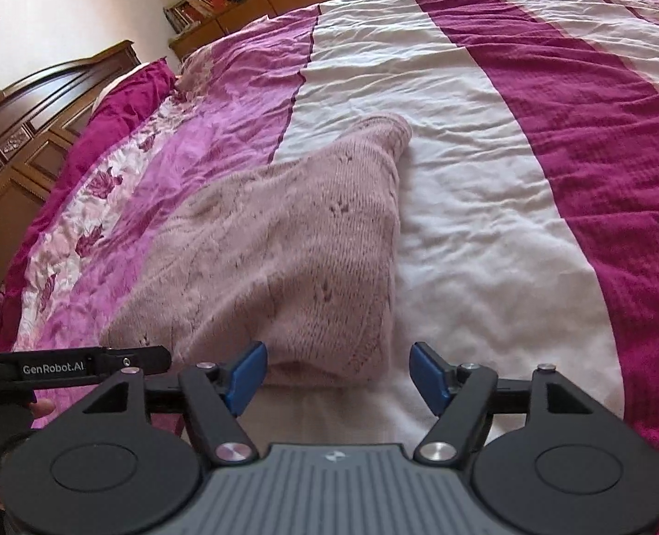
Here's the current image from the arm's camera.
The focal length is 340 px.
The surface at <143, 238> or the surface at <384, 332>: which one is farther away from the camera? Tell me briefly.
I think the surface at <143, 238>.

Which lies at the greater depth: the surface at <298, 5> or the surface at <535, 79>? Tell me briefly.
The surface at <298, 5> is the farther one.

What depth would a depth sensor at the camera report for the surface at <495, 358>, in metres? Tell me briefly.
It's about 0.160 m away.

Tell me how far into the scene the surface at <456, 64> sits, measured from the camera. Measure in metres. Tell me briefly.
About 0.397 m from the camera.

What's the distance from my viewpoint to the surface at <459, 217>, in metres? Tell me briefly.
The depth is 0.234 m.

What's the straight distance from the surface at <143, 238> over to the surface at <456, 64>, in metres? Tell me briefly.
Looks like 0.521 m.

